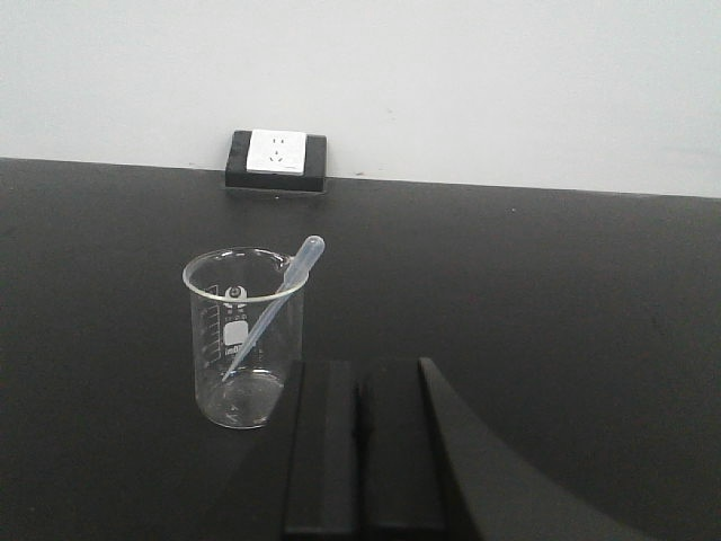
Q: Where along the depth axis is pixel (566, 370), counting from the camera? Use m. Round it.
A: Around 0.45 m
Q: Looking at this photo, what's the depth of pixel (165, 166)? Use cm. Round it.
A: Around 89 cm
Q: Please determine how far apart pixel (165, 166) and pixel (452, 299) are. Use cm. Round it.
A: Around 56 cm
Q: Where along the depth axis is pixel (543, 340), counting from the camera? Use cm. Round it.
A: Around 48 cm
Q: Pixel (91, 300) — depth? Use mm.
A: Around 494 mm
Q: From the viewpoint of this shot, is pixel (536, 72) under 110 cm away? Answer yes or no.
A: Yes
